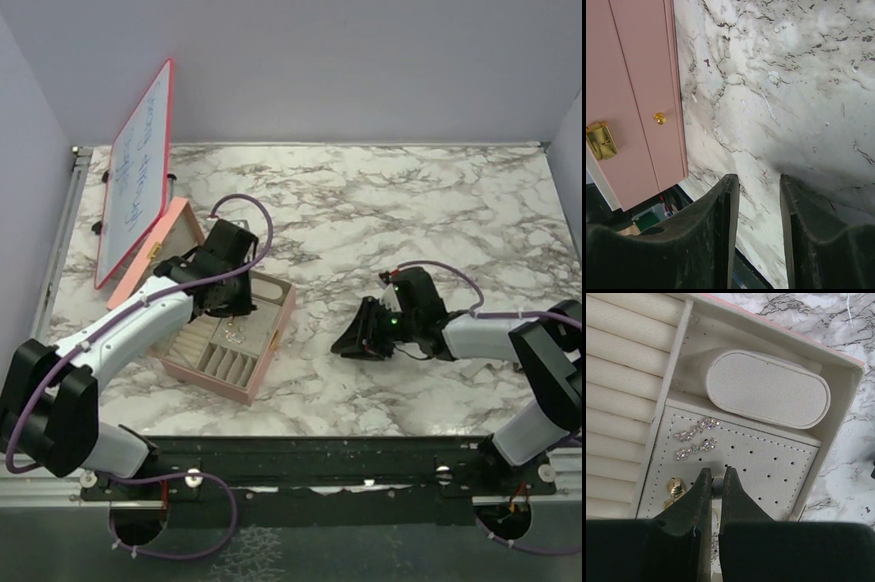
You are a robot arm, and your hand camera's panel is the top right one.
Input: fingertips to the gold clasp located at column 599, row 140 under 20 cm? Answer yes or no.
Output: Yes
